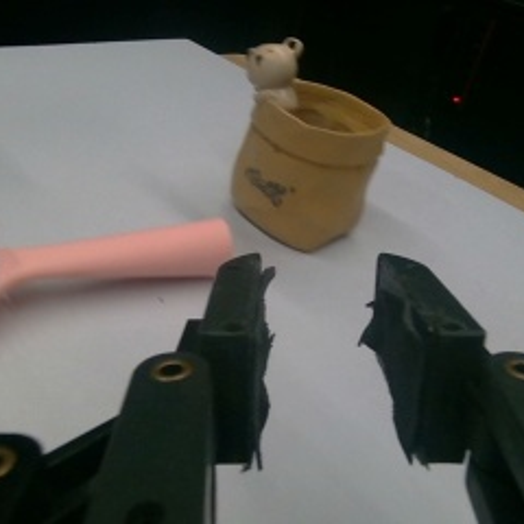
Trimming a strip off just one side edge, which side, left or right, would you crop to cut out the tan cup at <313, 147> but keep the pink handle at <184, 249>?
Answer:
Right.
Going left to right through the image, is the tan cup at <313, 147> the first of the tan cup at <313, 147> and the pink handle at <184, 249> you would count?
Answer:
No.
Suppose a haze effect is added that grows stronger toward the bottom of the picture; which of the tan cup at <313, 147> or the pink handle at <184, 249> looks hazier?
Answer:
The pink handle.
